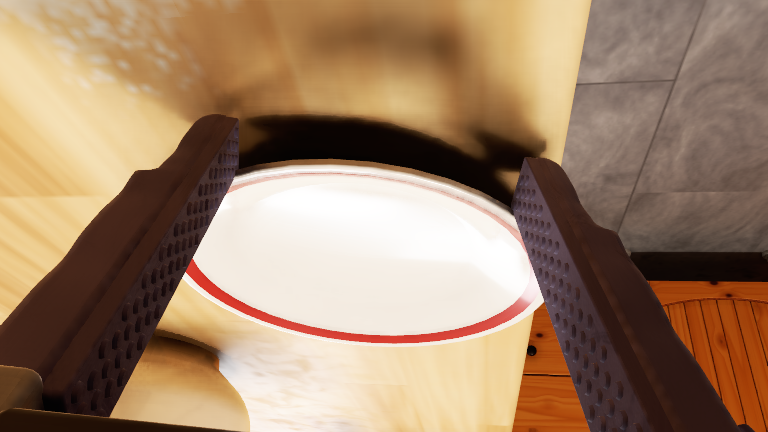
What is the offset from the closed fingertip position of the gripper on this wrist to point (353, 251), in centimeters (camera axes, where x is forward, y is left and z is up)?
(5.8, 1.1, -2.9)

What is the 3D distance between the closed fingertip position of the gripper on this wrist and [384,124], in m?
0.012

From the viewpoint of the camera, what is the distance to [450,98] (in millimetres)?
157

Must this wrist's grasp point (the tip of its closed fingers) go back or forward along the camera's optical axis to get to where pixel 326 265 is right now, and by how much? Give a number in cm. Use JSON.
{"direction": "forward", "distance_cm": 7.0}

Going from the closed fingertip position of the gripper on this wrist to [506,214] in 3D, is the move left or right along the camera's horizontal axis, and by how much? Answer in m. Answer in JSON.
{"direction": "right", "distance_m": 0.037}

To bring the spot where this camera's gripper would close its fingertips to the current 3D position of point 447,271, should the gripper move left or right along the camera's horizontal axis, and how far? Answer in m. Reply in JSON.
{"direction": "right", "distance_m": 0.027}

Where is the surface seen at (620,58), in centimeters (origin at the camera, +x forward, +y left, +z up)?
(129.2, -53.0, 35.3)

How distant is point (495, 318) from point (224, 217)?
11.6cm

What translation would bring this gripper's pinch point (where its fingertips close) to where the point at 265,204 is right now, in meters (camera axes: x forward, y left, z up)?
(0.034, 0.040, -0.011)

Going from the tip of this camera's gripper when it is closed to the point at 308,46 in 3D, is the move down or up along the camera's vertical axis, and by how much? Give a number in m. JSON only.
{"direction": "up", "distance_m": 0.028}

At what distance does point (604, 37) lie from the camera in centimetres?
124.7

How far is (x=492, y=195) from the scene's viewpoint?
0.194 meters

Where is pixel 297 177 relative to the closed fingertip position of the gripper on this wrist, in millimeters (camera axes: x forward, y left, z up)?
(2, 24, -4)

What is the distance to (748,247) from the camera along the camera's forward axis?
1.913 meters

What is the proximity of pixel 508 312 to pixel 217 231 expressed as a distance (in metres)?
0.117

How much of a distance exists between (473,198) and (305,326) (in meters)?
0.132

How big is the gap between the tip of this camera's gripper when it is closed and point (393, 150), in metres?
0.013

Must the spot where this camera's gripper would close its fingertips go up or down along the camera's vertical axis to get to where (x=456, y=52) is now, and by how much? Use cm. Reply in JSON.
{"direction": "up", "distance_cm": 2.5}

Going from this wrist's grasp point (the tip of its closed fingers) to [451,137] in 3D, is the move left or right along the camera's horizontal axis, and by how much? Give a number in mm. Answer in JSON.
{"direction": "right", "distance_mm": 21}

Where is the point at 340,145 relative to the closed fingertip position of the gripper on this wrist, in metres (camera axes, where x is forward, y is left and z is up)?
(0.011, 0.012, 0.007)
